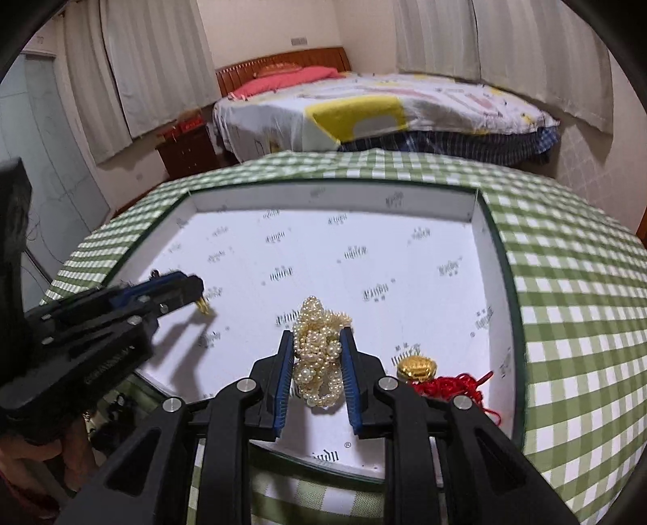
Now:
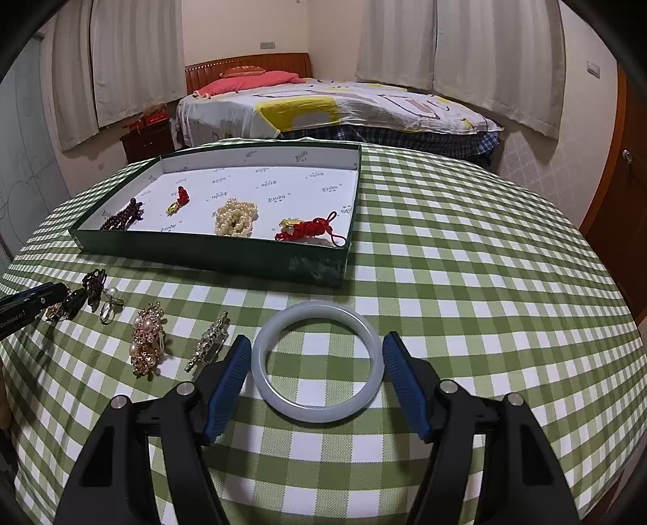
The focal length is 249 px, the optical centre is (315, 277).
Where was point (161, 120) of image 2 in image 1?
[197, 126]
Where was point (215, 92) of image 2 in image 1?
[251, 93]
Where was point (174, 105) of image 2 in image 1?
[209, 109]
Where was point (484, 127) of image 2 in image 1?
[542, 122]
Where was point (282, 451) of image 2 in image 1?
out of view
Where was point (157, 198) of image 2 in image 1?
[190, 264]
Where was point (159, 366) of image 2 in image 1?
out of view
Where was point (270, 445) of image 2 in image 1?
out of view
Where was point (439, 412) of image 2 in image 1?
on the gripper
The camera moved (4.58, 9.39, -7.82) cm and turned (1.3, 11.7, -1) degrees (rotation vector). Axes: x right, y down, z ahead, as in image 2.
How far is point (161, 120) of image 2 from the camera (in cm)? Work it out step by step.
Same point in image 1: (197, 126)
Lens distortion: too large to triangulate
Depth by eye ≈ 143.6 cm
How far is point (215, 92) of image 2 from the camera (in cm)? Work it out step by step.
Same point in image 1: (251, 93)
Lens distortion: too large to triangulate
Depth by eye ≈ 144.1 cm
